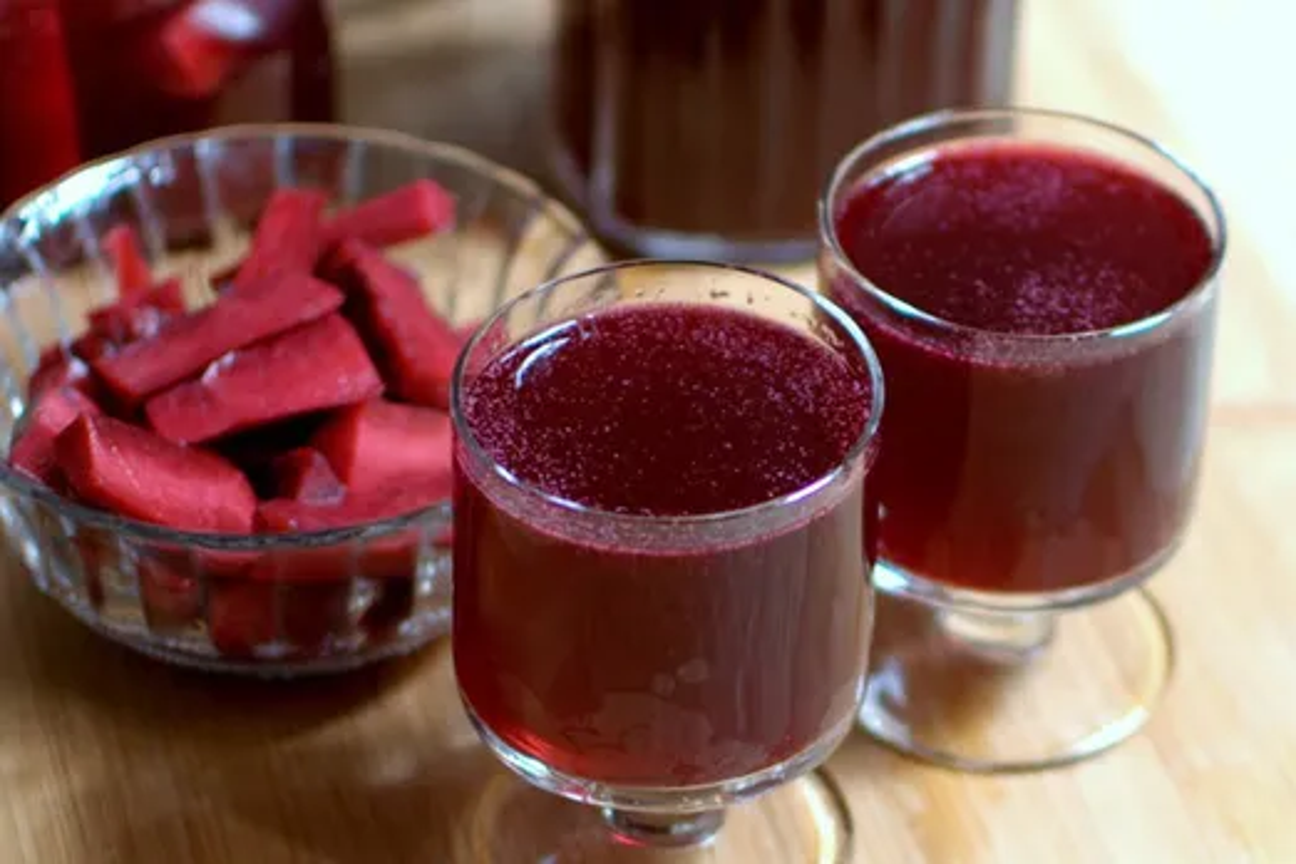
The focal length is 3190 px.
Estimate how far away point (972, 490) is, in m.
0.579
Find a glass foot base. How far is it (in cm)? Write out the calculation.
Location: (1014, 681)
Edges: (865, 696), (1170, 669)
Apparent size = √((1170 - 865)² + (696 - 669)²) = 306 px
Physical size ≈ 6.1 cm
Depth = focal length × physical size / apparent size = 3190 × 6.1 / 306 = 63.6 cm
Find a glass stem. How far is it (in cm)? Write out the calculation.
Location: (664, 828)
Edges: (604, 820), (718, 828)
Apparent size = √((718 - 604)² + (828 - 820)²) = 114 px
Physical size ≈ 2.2 cm
Depth = focal length × physical size / apparent size = 3190 × 2.2 / 114 = 61.6 cm
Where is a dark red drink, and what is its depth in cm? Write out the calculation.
Location: (644, 572)
Edges: (639, 785), (684, 309)
Apparent size = √((684 - 639)² + (785 - 309)²) = 478 px
Physical size ≈ 8.1 cm
Depth = focal length × physical size / apparent size = 3190 × 8.1 / 478 = 54.1 cm
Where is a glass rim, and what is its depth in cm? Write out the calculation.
Location: (684, 517)
Edges: (450, 403), (882, 393)
Apparent size = √((882 - 450)² + (403 - 393)²) = 432 px
Physical size ≈ 7.2 cm
Depth = focal length × physical size / apparent size = 3190 × 7.2 / 432 = 53.2 cm
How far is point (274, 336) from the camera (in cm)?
62.2
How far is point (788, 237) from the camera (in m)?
0.723
